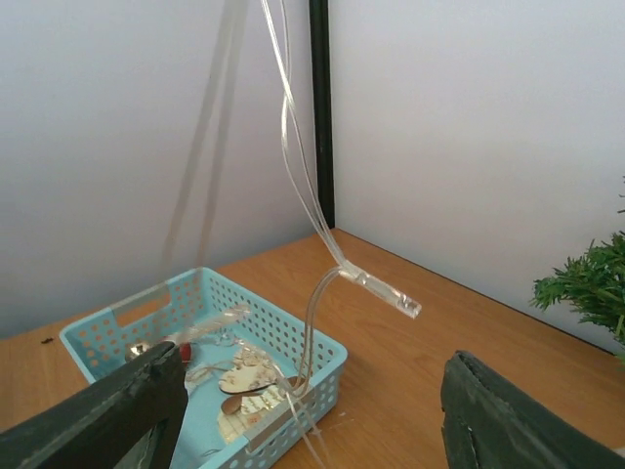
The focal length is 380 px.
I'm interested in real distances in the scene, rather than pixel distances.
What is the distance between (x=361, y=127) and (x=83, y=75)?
0.505 meters

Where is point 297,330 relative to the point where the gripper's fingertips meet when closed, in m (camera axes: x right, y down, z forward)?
(-0.019, 0.086, 0.368)

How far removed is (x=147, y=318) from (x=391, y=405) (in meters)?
0.344

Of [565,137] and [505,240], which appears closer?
[565,137]

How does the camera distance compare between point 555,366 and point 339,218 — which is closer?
point 555,366

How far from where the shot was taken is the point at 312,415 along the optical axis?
411mm

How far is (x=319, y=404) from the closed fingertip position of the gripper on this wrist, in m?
0.350

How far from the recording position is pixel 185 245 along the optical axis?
77.2 centimetres

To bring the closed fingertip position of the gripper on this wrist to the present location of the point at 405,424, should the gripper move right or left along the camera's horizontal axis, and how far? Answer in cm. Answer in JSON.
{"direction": "right", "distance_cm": 10.2}

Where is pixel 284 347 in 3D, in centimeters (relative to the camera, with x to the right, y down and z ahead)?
(-3.5, 14.8, 49.2)

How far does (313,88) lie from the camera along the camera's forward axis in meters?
0.846

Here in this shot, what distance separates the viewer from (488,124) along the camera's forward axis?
1.894ft

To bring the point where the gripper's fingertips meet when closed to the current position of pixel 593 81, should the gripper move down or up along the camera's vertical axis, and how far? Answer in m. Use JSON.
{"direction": "up", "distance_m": 0.216}

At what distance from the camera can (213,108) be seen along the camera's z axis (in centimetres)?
72.7

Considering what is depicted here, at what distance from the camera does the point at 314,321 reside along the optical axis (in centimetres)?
59.8

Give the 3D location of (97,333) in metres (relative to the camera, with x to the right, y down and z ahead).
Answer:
(-0.275, 0.129, 0.484)

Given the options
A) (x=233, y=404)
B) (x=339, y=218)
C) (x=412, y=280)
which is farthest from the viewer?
(x=339, y=218)

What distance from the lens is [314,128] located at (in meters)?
0.883

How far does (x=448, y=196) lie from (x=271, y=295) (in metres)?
0.355

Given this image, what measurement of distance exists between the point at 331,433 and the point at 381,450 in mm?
56

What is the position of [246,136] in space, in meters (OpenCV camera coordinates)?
(-0.135, -0.198, 0.785)

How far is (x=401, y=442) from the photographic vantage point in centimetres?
40.3

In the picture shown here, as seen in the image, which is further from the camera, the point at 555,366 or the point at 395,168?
the point at 395,168

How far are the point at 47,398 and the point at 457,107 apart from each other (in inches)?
27.91

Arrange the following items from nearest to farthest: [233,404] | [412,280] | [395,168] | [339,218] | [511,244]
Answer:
[233,404]
[511,244]
[412,280]
[395,168]
[339,218]

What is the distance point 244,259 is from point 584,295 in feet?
2.018

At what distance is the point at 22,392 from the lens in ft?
1.584
